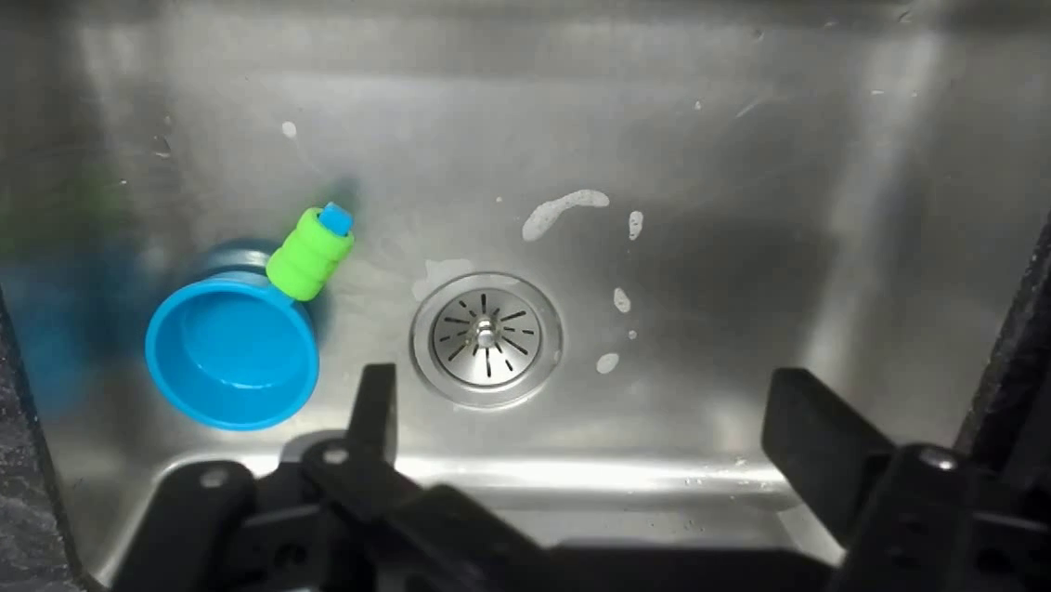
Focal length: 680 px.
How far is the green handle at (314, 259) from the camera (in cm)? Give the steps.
Physical size ≈ 3.6 cm
Opposite edges: (286, 238), (331, 272)
Size in pixels = √((331 - 286)² + (272 - 238)²) = 56 px
Depth = focal length × physical size / size in pixels = 680 × 3.6 / 56 = 43.7 cm
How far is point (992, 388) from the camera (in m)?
0.373
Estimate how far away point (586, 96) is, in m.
0.432
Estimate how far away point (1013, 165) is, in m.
0.358
